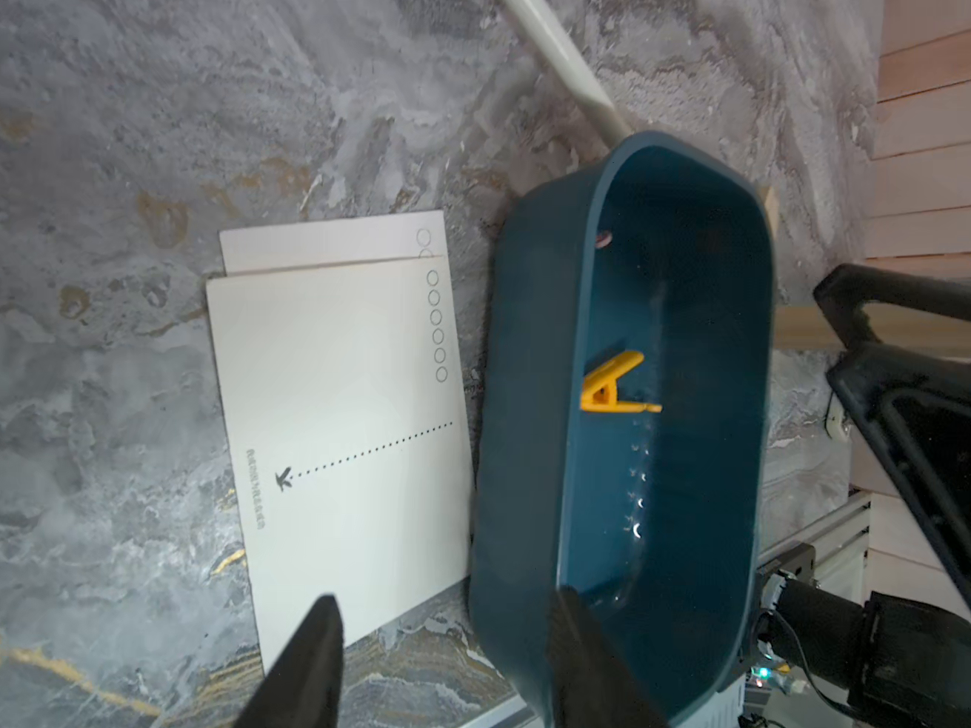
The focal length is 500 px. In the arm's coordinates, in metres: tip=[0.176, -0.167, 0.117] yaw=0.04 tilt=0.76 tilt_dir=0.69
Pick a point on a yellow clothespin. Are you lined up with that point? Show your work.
Yellow clothespin: pixel (605, 386)
Going straight down, the gripper lands at: (272, 471)
Error right in the picture ≈ 0.175 m
Error up in the picture ≈ 0.014 m
Picture right, in the arm's axes = (cos(yaw), sin(yaw)) = (cos(0.04), sin(0.04)) = (0.999, 0.040)
Picture up, in the arm's axes = (-sin(yaw), cos(yaw)) = (-0.040, 0.999)
Move = error right · picture right + error up · picture up = 0.175 · (0.999, 0.040) + 0.014 · (-0.040, 0.999) = (0.174, 0.021) m
Goal = tip + move = (0.176, -0.167) + (0.174, 0.021) = (0.350, -0.146) m
Distance to move = √(0.174² + 0.021²) = 0.175 m
Lined up (within 0.02 m)? 0.175 ≥ 0.02, so no
